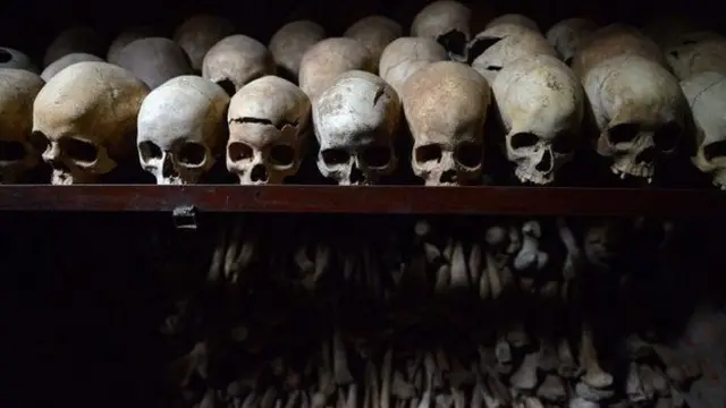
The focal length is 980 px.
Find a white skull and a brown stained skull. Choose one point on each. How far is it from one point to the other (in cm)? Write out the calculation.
White skull: at (541, 118), depth ≈ 131.3 cm
Brown stained skull: at (447, 122), depth ≈ 132.6 cm
Offset in the image plane ≈ 12.5 cm
Depth offset = 132.6 - 131.3 = 1.3 cm
Straight-line distance = √(offset in the image plane² + depth offset²) = √(12.5² + 1.3²) = 12.6 cm
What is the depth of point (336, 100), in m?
1.355
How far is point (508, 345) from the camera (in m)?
1.521
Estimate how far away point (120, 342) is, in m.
1.709
